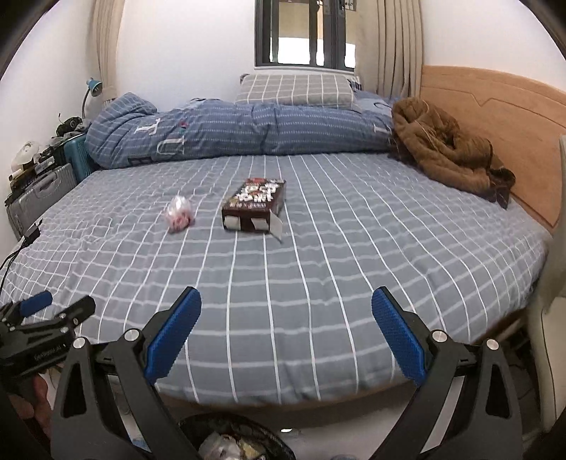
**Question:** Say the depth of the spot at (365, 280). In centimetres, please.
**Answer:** Somewhere near 29.2 centimetres.

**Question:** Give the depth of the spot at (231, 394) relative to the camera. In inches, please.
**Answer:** Roughly 7.2 inches.

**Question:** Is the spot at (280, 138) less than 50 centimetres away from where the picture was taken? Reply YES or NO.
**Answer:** NO

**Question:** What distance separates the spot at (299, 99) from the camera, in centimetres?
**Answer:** Somewhere near 89.7 centimetres.

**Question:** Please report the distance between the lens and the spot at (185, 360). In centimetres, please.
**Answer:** 19.0 centimetres.

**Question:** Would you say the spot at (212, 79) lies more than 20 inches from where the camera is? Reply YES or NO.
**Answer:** YES

